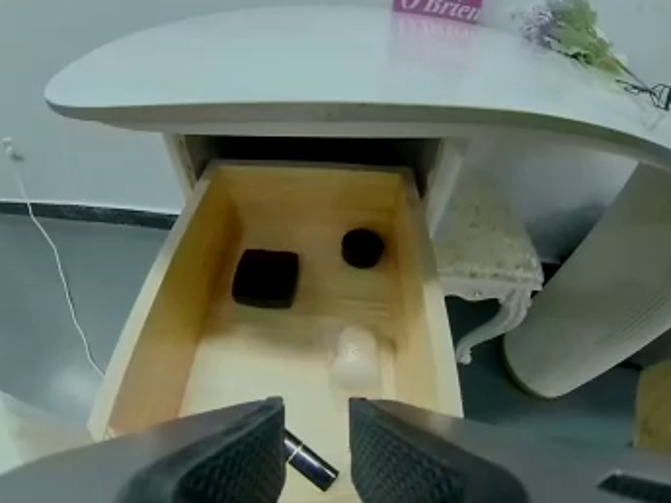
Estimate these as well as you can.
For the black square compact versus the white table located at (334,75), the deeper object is the black square compact.
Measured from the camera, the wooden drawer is 0.200 metres away.
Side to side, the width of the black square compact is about 0.069 metres.
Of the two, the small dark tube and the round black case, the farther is the round black case.
